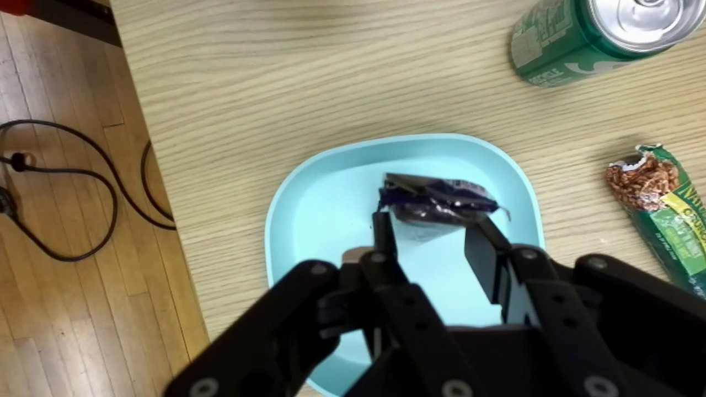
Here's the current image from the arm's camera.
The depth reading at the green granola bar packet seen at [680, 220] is 271 mm.
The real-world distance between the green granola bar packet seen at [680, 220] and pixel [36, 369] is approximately 1553 mm.
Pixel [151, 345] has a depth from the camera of 1179 mm.
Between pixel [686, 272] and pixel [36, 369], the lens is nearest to pixel [686, 272].
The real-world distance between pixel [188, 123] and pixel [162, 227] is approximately 926 mm.
